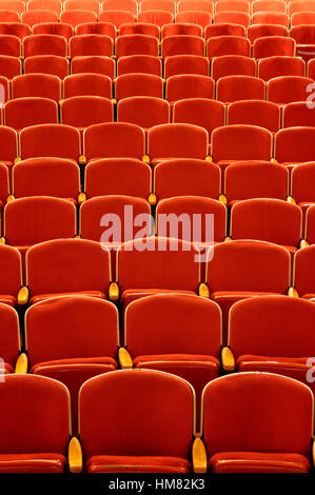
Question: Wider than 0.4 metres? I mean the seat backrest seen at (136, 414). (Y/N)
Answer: Y

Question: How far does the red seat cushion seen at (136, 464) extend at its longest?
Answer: 0.45 metres

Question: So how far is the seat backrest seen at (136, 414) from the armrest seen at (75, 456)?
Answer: 0.33 metres

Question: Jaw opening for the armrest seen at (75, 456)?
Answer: 0.06 metres

